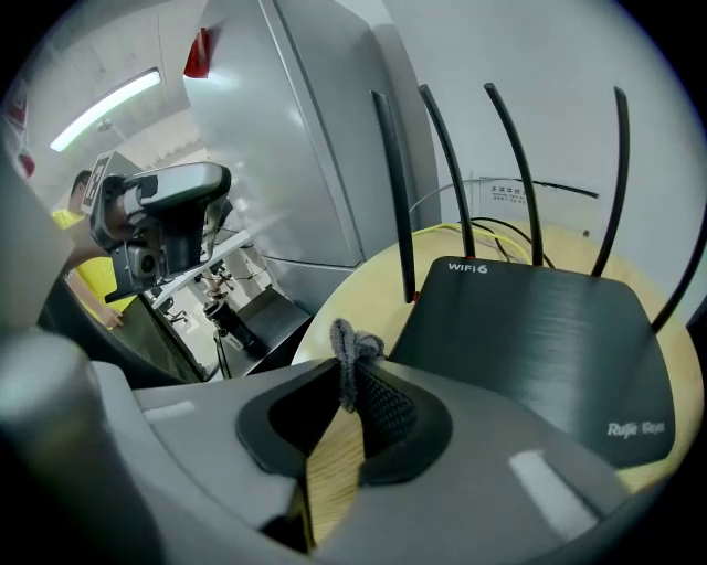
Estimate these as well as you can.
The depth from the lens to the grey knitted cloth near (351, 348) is 4.1in.
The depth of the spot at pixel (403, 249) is 5.7in.
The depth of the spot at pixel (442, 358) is 3.7in.
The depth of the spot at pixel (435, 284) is 5.7in.
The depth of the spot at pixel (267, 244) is 20.3in.
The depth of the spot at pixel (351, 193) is 12.4in.
